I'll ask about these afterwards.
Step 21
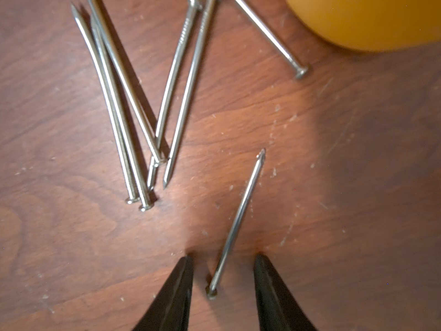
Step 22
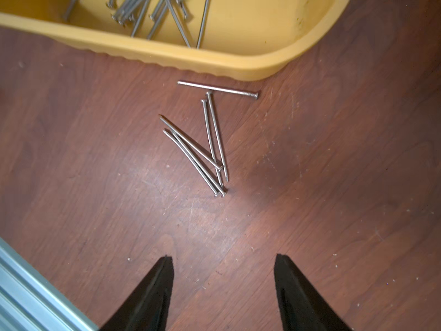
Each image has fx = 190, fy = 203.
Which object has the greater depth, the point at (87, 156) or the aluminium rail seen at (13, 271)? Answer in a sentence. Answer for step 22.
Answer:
Of the pair the point at (87, 156) and the aluminium rail seen at (13, 271), the one farther out is the aluminium rail seen at (13, 271).
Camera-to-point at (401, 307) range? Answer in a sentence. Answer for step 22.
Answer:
The range from the camera to the point at (401, 307) is 16.2 centimetres.
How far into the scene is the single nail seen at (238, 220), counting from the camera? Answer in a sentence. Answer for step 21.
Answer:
Judging by eye, the single nail seen at (238, 220) is 8.9 centimetres from the camera.
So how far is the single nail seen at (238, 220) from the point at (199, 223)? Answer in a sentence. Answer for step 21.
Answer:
A string stretched from the single nail seen at (238, 220) to the point at (199, 223) would measure 1.9 centimetres.
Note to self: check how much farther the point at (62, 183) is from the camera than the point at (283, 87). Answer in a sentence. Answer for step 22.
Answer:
From the viewpoint, the point at (62, 183) is farther than the point at (283, 87) by approximately 4.4 centimetres.
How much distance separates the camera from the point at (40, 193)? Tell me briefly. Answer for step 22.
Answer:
The camera depth at the point at (40, 193) is 20.3 centimetres.
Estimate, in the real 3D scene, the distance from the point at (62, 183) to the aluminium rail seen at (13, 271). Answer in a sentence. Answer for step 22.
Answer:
The straight-line distance between the point at (62, 183) and the aluminium rail seen at (13, 271) is 12.1 centimetres.
